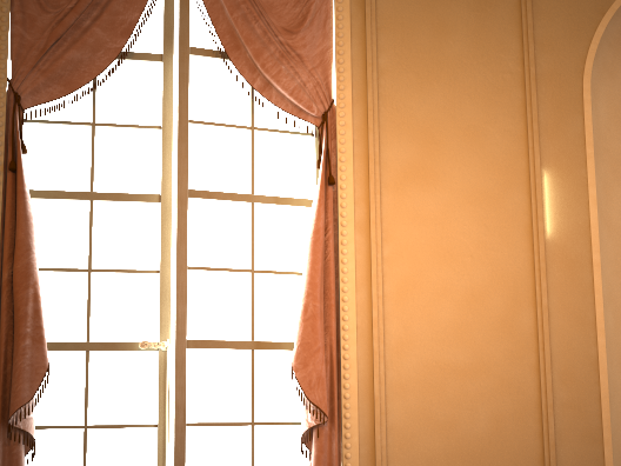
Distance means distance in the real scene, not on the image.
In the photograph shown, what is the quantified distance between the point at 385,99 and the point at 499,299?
3.16 feet

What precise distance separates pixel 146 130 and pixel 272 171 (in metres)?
0.56

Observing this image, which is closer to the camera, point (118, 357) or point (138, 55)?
point (118, 357)

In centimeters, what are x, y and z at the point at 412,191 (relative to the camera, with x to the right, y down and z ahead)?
(42, -17, 427)

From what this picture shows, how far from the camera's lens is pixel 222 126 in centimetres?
446

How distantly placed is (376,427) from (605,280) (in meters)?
1.08

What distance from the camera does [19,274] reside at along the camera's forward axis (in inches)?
153

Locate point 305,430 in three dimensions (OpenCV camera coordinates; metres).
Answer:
(-0.02, 0.77, 4.07)

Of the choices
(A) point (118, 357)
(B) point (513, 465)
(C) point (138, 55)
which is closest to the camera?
(B) point (513, 465)

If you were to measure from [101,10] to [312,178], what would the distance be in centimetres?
110

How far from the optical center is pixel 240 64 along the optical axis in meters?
4.41

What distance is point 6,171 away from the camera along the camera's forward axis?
410cm

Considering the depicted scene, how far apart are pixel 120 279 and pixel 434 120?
4.76 ft

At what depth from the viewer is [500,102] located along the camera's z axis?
429 cm

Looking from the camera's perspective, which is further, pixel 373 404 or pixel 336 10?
pixel 336 10

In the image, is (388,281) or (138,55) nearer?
(388,281)

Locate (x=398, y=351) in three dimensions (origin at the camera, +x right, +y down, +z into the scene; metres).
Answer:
(0.35, 0.47, 4.14)

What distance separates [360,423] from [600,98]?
65.9 inches

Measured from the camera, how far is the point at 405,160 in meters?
4.30

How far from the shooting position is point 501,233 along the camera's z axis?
13.7ft

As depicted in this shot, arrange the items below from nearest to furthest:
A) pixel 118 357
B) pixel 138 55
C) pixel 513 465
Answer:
pixel 513 465, pixel 118 357, pixel 138 55

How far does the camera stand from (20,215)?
13.0ft

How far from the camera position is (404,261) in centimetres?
422
